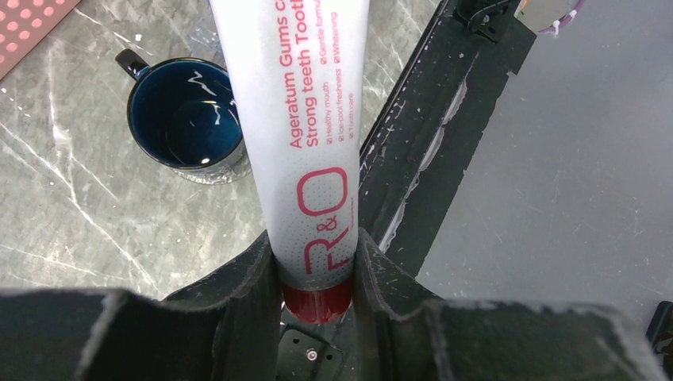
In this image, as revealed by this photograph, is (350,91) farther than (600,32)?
No

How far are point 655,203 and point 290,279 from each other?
601 mm

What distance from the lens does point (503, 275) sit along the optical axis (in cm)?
41.5

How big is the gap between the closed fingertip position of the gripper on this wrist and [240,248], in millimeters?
228

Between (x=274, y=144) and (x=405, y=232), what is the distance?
324 mm

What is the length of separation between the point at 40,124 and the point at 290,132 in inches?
14.20

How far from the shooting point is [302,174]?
8.8cm

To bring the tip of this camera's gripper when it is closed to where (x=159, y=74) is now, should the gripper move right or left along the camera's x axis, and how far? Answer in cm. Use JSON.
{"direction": "left", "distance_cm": 13.2}

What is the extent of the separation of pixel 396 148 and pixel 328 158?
0.32 meters

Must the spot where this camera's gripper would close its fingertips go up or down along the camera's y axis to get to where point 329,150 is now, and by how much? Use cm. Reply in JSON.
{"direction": "up", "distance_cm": 2.8}

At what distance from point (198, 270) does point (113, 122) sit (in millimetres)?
167

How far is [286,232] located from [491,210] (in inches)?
14.90

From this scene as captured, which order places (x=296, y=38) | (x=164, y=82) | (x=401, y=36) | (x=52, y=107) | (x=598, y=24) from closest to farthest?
(x=296, y=38), (x=164, y=82), (x=52, y=107), (x=401, y=36), (x=598, y=24)

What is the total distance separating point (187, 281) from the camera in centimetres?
34.1

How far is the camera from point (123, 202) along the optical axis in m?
0.33

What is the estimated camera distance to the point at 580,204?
44.7 centimetres

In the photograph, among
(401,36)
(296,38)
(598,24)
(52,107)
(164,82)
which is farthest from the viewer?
(598,24)

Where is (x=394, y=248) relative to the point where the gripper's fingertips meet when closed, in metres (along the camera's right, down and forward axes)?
(0.073, 0.046, 0.236)

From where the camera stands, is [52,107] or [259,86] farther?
[52,107]

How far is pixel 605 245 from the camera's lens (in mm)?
452

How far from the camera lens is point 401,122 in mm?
399

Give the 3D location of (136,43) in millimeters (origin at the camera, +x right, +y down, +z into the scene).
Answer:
(-200, -151, 342)

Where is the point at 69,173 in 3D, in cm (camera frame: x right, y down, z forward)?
(-25.4, -1.8, 32.3)

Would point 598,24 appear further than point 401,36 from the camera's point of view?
Yes

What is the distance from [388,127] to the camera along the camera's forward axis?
39.6 cm

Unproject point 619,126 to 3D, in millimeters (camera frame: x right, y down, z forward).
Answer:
(392, -91, 467)

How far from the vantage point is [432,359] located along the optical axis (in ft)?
0.10
